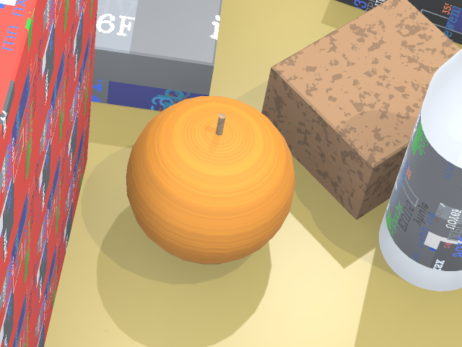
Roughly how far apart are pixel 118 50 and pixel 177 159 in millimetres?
74

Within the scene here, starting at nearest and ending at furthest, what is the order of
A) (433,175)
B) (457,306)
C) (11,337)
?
1. (11,337)
2. (433,175)
3. (457,306)

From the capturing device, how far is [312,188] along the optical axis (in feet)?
2.07

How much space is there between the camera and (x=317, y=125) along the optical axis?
2.008 feet

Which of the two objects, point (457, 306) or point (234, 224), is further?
point (457, 306)

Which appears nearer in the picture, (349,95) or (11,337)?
(11,337)

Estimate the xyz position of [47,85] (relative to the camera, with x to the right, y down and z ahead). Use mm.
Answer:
(-52, -25, 434)

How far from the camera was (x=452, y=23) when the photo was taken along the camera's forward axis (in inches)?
26.72

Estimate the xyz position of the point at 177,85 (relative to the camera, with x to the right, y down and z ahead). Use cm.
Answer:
(-2.2, -3.6, 63.0)

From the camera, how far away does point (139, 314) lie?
587 mm

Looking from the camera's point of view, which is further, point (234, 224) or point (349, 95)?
point (349, 95)

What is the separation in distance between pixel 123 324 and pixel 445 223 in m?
0.13

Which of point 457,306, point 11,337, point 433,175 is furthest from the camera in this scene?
point 457,306

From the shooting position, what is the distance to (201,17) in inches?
24.88

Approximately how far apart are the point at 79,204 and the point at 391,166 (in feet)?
0.41

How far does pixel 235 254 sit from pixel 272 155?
0.04 metres

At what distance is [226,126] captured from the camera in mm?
569

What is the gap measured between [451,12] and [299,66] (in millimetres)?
92

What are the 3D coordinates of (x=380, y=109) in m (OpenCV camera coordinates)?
(0.059, -0.025, 0.612)

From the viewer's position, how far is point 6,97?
1.179 ft

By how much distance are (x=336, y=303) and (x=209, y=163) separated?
8.3 centimetres

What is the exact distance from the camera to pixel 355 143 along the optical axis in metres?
0.60

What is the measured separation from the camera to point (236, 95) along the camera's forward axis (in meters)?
0.66
